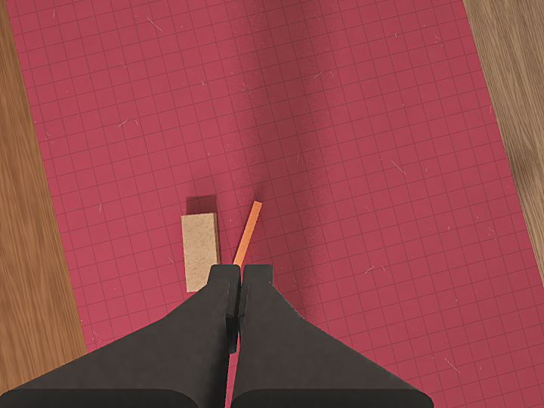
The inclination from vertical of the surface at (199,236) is 90°.
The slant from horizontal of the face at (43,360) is 90°.
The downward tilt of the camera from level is 88°.
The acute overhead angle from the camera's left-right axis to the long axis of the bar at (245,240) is 71°.
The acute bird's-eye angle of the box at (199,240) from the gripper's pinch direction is 85°.
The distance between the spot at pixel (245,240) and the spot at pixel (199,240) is 2 in.
